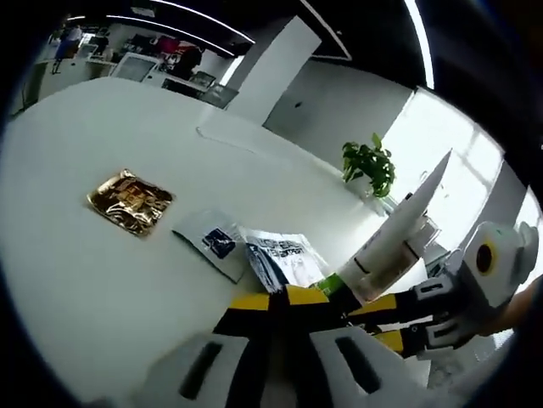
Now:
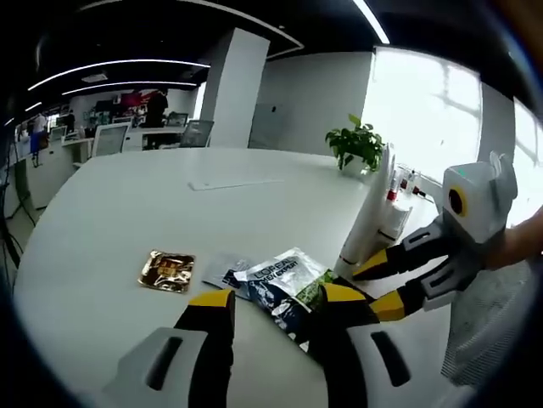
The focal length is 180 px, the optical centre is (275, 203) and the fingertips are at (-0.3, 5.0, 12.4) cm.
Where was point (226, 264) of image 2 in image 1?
[214, 220]
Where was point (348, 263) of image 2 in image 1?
[361, 270]
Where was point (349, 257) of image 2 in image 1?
[365, 264]
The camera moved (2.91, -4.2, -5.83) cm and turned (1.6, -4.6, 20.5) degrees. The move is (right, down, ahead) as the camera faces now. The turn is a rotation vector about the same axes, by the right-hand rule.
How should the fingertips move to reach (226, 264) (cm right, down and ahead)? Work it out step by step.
Match in image 1: (214, 220)
Lens distortion: too large to triangulate
Depth: about 22.0 cm
Right of the camera: about -6.4 cm
Down from the camera: about 7.9 cm
Offset = (right, down, depth) - fingertips = (-6.4, 7.9, 22.0) - (-0.3, 5.0, 12.4) = (-6.1, 2.9, 9.6) cm
Between the fingers? no
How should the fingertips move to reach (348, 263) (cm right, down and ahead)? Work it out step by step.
Match in image 1: (361, 270)
Lens distortion: too large to triangulate
Depth: about 21.5 cm
Right of the camera: about 9.7 cm
Down from the camera: about 7.9 cm
Offset = (right, down, depth) - fingertips = (9.7, 7.9, 21.5) - (-0.3, 5.0, 12.4) = (10.0, 2.9, 9.1) cm
Between the fingers? no
